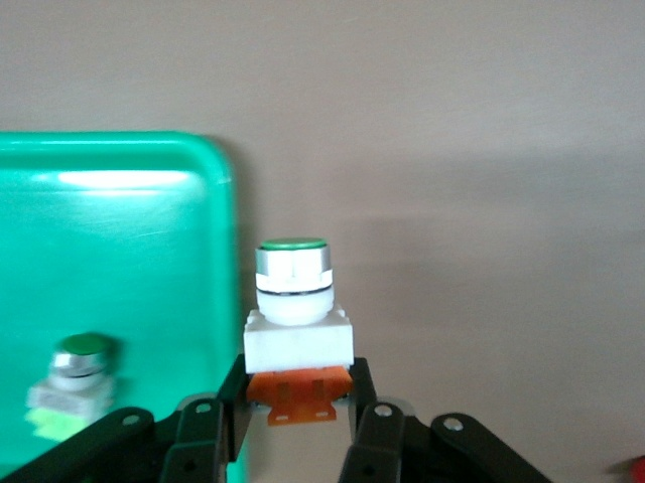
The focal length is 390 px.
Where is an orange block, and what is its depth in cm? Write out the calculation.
Location: (300, 394)
Opposite edges: (249, 400), (348, 392)
Apparent span = sqrt((348 - 249)^2 + (400 - 392)^2) = 99 px
Actual span ≈ 3.4 cm
Depth = focal length * actual span / apparent span = 390 * 3.4 / 99 = 13.4 cm
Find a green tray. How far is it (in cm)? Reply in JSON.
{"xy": [117, 220], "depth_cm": 24.8}
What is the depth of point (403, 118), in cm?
23.8
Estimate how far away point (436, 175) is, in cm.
24.5
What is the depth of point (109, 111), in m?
0.23
